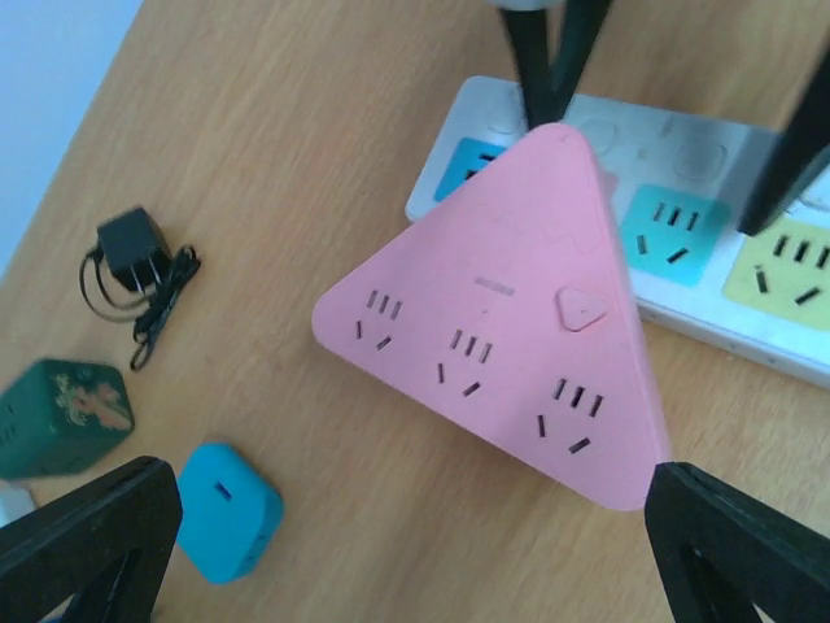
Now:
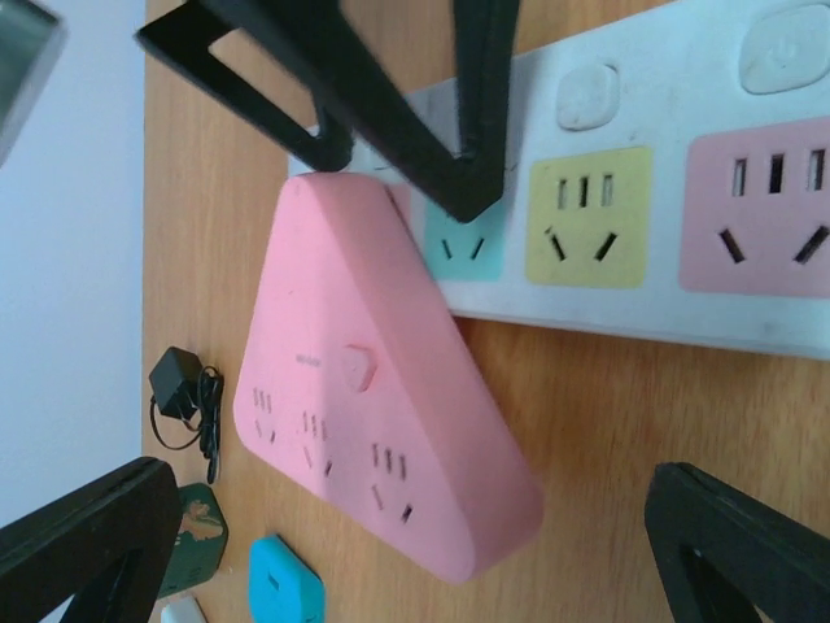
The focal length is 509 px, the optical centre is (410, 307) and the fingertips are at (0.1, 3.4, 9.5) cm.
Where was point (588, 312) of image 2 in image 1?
[775, 336]
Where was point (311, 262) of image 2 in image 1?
[547, 203]
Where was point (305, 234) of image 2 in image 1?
[553, 176]
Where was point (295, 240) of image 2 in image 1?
[531, 177]
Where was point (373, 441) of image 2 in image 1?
[563, 376]
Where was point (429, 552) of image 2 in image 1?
[593, 483]
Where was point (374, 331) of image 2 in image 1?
[617, 285]
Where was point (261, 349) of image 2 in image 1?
[412, 257]
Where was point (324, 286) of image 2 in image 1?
[558, 229]
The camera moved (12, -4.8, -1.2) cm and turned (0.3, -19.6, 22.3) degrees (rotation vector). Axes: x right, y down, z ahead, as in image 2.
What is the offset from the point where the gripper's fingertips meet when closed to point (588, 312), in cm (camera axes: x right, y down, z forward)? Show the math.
Match in image 1: (775, 336)
Lens distortion: small
With the camera's turn undone = (775, 336) rotated by (-0.3, 19.6, -22.3) degrees = (1112, 109)
Disparity in x = 1112 − 588 = 524 px
Pixels from centre = 1112 − 410 = 702 px
Depth = (focal length × move right − pixels from centre × move ahead) ÷ disparity = (509 × 12 − 702 × (-1.2)) ÷ 524 = (6108 − (-842.4)) ÷ 524 = 6950.4 ÷ 524 = 13.3 cm
Right of the camera = (x − centre x) × depth ÷ focal length = (588 − 410) × 13.3 ÷ 509 = 4.7 cm
Down from the camera = (y − centre y) × depth ÷ focal length = (312 − 307) × 13.3 ÷ 509 = 0.1 cm
Offset = (right, down, depth) − fingertips = (4.7, 0.1, 13.3) − (0.1, 3.4, 9.5) = (4.6, -3.3, 3.8) cm
Between the fingers? no
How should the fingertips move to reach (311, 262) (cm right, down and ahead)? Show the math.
Match in image 1: (547, 203)
Lens distortion: small
With the camera's turn undone = (547, 203) rotated by (-0.3, 19.6, -22.3) degrees = (695, 102)
Disparity in x = 695 − 311 = 384 px
Pixels from centre = 695 − 410 = 285 px
Depth = (focal length × move right − pixels from centre × move ahead) ÷ disparity = (509 × 12 − 285 × (-1.2)) ÷ 384 = (6108 − (-342)) ÷ 384 = 6450 ÷ 384 = 16.8 cm
Right of the camera = (x − centre x) × depth ÷ focal length = (311 − 410) × 16.8 ÷ 509 = -3.3 cm
Down from the camera = (y − centre y) × depth ÷ focal length = (262 − 307) × 16.8 ÷ 509 = -1.5 cm
Offset = (right, down, depth) − fingertips = (-3.3, -1.5, 16.8) − (0.1, 3.4, 9.5) = (-3.4, -4.9, 7.3) cm
Between the fingers? no
